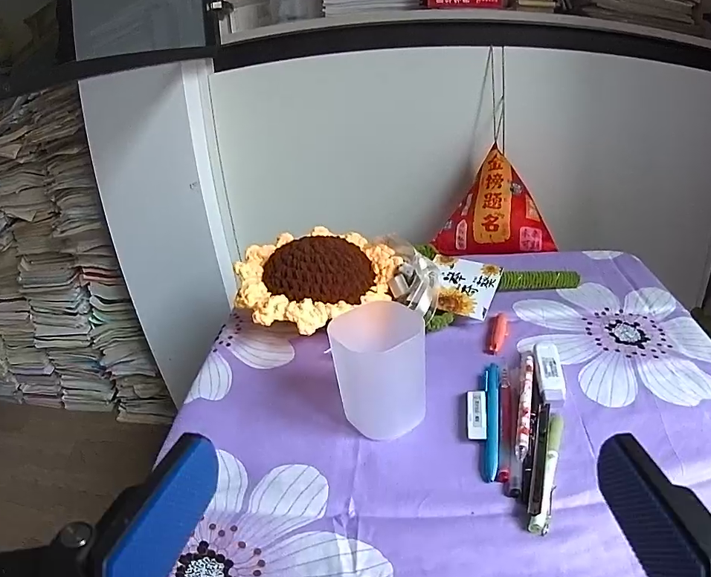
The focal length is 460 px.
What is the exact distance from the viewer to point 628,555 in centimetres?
23.2

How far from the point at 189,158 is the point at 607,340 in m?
0.712

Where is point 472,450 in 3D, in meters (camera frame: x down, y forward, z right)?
(0.133, 0.348, 0.094)

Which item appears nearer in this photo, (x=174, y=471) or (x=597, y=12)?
(x=174, y=471)

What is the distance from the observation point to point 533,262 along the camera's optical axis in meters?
0.610

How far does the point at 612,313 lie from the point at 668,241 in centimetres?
51.5

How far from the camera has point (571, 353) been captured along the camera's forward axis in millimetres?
438

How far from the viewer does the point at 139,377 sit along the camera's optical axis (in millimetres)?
1106

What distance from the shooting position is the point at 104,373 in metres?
1.129

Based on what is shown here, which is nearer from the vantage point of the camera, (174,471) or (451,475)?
(174,471)

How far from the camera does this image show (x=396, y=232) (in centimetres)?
86.4

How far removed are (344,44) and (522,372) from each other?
0.623 m

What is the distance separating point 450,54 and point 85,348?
1.135 m

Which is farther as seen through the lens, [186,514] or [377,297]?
[377,297]

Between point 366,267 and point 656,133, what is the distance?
65.8cm

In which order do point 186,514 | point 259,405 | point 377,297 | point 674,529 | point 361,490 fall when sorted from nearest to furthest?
1. point 674,529
2. point 186,514
3. point 361,490
4. point 259,405
5. point 377,297

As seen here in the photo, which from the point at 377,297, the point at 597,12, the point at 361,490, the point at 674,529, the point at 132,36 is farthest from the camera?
the point at 597,12

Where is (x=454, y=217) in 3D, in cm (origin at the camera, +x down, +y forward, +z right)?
(-11.9, 74.6, 16.5)

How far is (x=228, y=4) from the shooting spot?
0.722m

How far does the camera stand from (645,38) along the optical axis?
64.4cm

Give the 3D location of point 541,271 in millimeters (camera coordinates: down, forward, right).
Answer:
(-25, 590, 254)

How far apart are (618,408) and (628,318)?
0.161 meters

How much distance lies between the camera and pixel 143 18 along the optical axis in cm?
65.3
